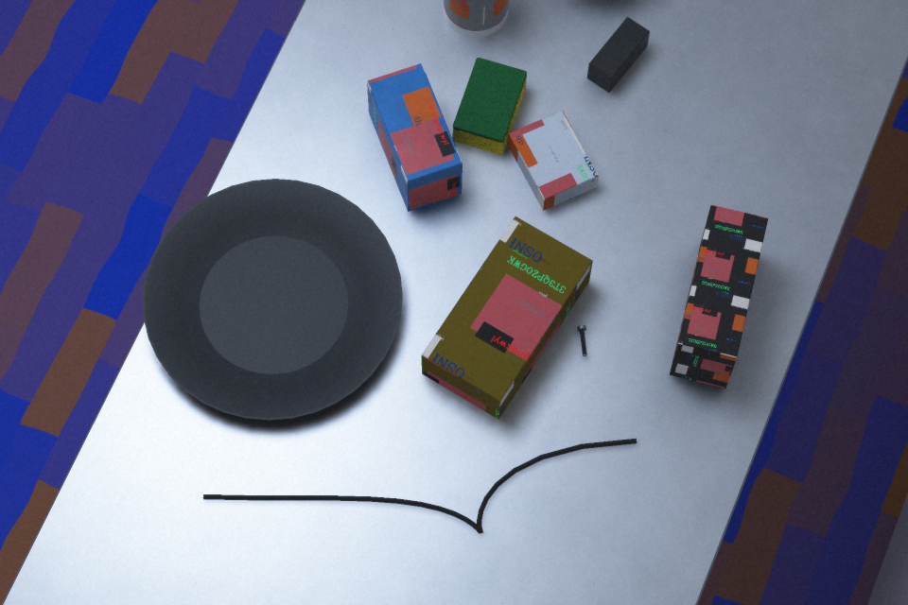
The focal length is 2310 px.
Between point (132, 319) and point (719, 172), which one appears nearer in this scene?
point (719, 172)

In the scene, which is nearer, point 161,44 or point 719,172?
point 719,172

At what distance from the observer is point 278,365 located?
233.5 centimetres

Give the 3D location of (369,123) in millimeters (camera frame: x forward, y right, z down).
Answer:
(2440, -90, -190)

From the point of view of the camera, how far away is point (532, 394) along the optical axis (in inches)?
91.73

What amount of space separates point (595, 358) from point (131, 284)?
95.9cm

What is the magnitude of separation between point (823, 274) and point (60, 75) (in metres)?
1.286

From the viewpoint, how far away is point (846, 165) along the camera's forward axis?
7.963 ft

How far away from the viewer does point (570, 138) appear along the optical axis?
2.403 m

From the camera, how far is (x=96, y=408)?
304.0 centimetres

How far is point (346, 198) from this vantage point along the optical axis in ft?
7.812

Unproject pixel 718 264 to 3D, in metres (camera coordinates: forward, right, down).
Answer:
(2.285, 0.262, -0.038)

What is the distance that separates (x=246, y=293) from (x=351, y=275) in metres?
0.109

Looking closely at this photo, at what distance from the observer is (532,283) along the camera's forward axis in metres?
2.313

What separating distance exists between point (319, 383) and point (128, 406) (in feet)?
0.635

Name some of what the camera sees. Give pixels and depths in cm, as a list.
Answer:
- box (719, 297): 227.2 cm

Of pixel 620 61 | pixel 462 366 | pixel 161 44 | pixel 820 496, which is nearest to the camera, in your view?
pixel 462 366

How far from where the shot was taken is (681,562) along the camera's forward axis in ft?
7.437
